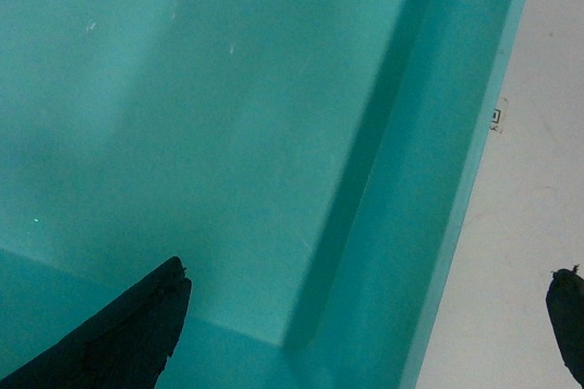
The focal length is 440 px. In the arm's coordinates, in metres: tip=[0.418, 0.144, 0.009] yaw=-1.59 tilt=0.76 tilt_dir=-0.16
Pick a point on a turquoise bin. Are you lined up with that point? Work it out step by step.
Turquoise bin: at (247, 90)
Going straight down, the gripper lands at: (320, 271)
Error right in the image ~ -0.039 m
Error up in the image ~ 0.088 m
Image right, in the arm's axes = (cos(yaw), sin(yaw)) = (cos(-1.59), sin(-1.59)) = (-0.019, -1.000)
Image up, in the arm's axes = (-sin(yaw), cos(yaw)) = (1.000, -0.019)
Move = error right * image right + error up * image up = -0.039 * (-0.019, -1.000) + 0.088 * (1.000, -0.019) = (0.089, 0.037) m
Goal = tip + move = (0.418, 0.144) + (0.089, 0.037) = (0.507, 0.181) m
Length of the move = sqrt(0.089**2 + 0.037**2) = 0.096 m
Lined up (within 0.02 m)? 0.096 >= 0.02, so no
